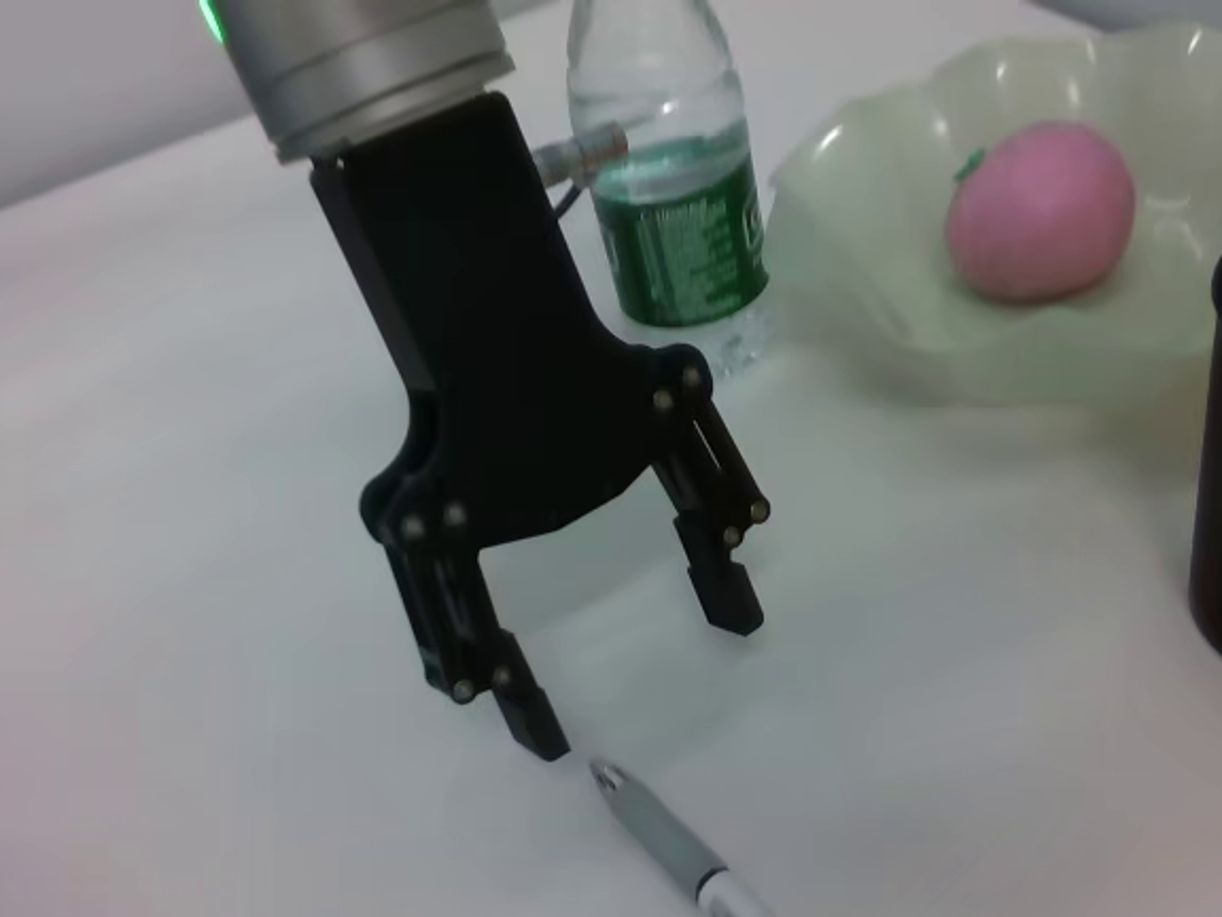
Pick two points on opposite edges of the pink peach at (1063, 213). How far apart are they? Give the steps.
Real size ~ 6.3 cm
Endpoints: (947, 213), (1133, 213)
Apparent size = 1133 - 947 = 186 px
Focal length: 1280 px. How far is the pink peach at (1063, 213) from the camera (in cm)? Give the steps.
Depth = focal length * real size / apparent size = 1280 * 6.3 / 186 = 43.4 cm
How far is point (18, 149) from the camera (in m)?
0.803
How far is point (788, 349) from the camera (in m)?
0.498
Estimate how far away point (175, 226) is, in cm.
71.1
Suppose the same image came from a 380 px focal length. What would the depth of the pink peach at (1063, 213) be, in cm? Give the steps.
Depth = focal length * real size / apparent size = 380 * 6.3 / 186 = 12.9 cm
